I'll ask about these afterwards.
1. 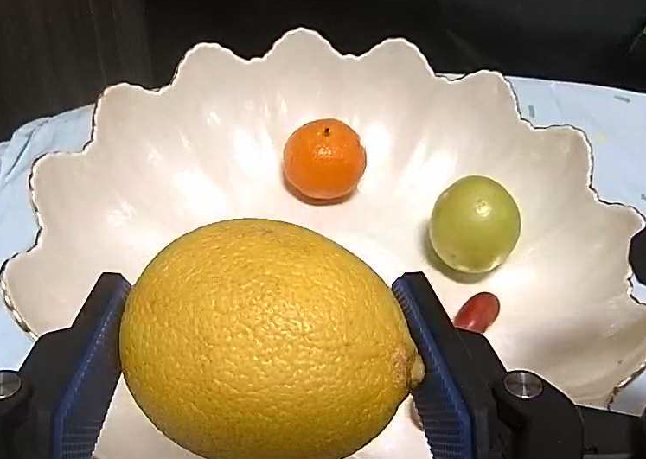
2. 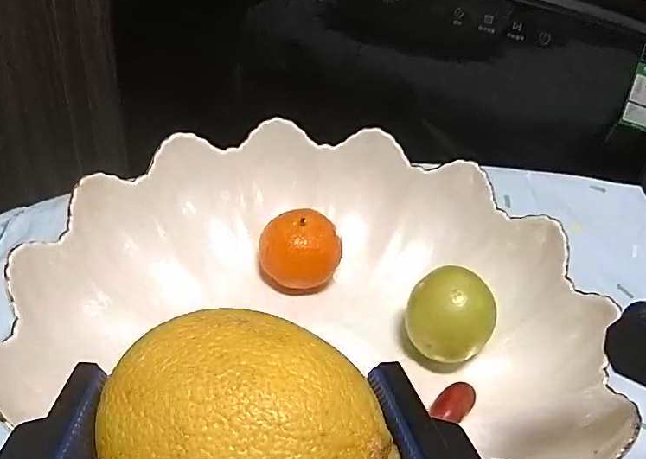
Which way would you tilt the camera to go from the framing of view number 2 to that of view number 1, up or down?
down

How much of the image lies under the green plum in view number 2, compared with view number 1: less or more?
less

